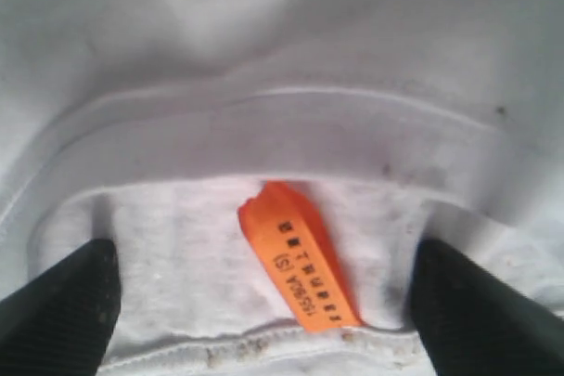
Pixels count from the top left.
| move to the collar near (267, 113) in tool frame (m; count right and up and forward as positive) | (-0.001, +0.047, -0.010) |
